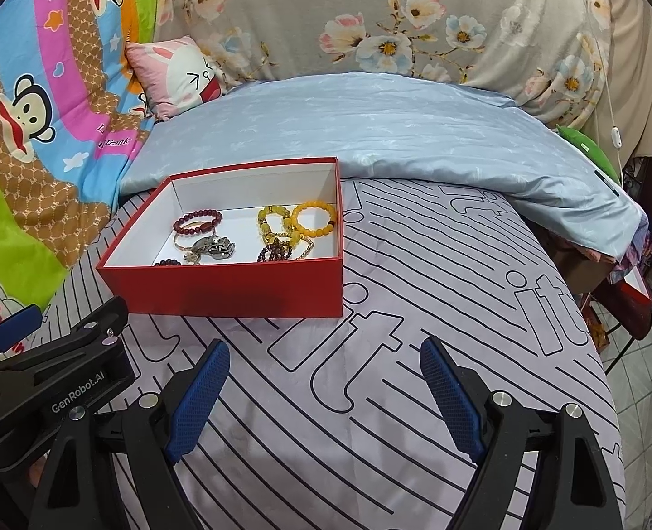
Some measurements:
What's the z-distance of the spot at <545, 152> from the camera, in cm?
About 50.4 cm
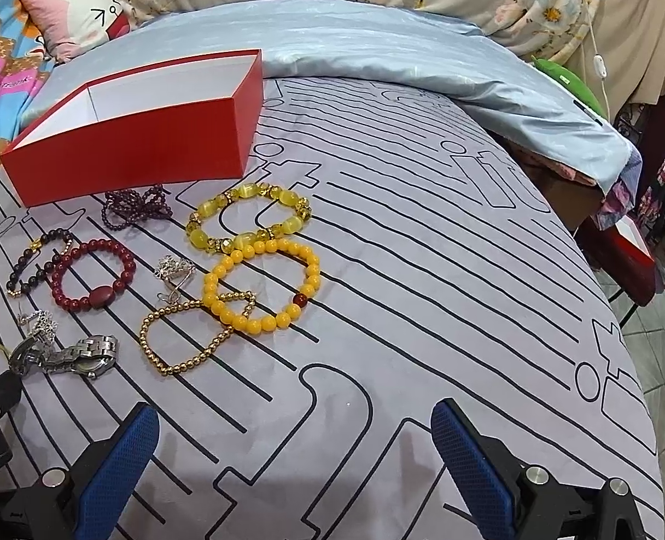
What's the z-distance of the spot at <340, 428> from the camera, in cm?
About 13.5 cm
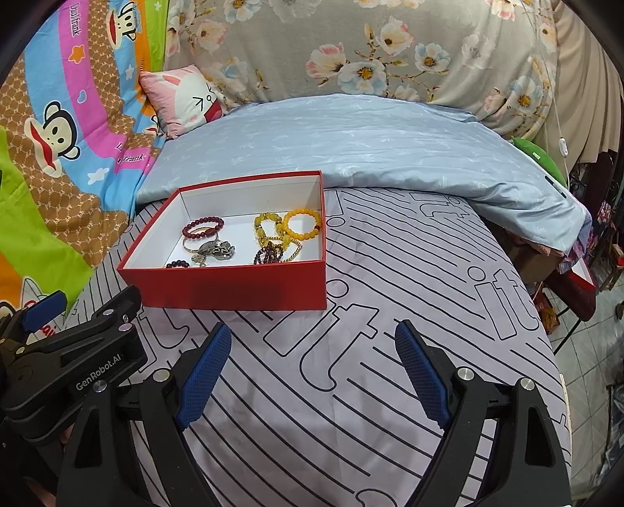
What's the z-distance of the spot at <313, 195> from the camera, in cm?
About 34.5 cm
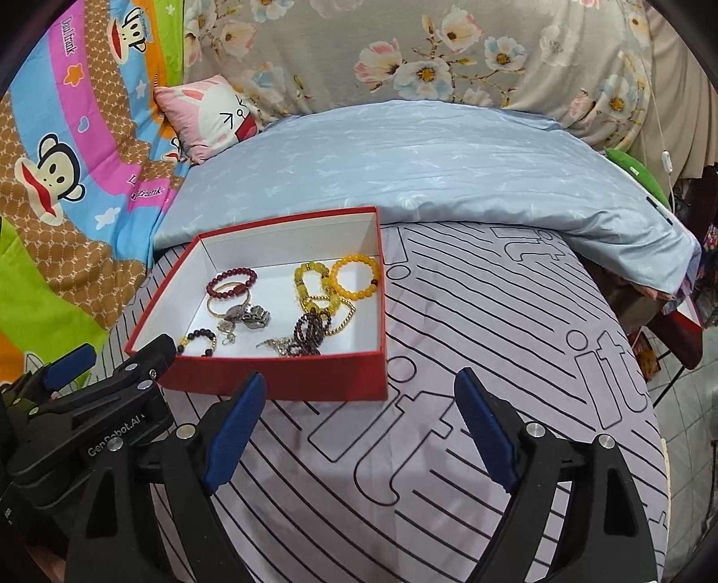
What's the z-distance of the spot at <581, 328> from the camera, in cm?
About 21.4 cm
